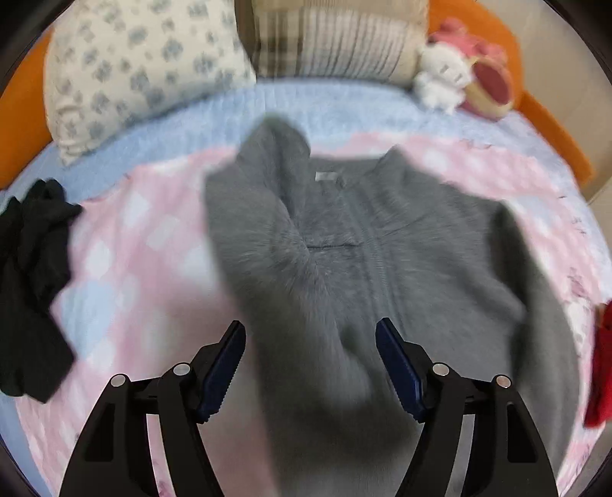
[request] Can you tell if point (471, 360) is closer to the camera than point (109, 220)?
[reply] yes
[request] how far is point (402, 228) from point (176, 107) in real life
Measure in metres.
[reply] Measured in 3D, the distance from point (176, 107) to point (402, 228) is 0.372 m.
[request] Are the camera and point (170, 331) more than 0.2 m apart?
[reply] no
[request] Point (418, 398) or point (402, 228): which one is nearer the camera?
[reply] Between point (418, 398) and point (402, 228), the lens is nearest to point (418, 398).
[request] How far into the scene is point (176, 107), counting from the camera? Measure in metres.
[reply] The picture puts point (176, 107) at a depth of 0.275 m.
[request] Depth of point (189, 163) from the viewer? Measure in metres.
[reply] The distance from the camera to point (189, 163) is 0.222 m.
